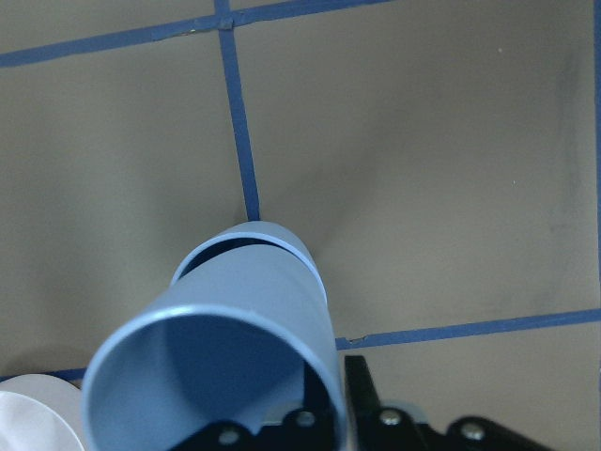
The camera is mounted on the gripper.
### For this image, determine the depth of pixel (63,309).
approx. 0.333 meters

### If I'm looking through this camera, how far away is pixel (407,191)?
approx. 0.303 meters

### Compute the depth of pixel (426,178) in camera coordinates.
approx. 0.301 meters

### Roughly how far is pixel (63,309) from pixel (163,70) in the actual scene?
approx. 0.196 meters

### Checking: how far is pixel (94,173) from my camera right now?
approx. 0.312 meters

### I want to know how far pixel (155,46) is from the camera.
approx. 0.293 meters

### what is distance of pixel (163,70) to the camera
approx. 0.296 meters

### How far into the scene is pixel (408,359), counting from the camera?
approx. 0.327 meters

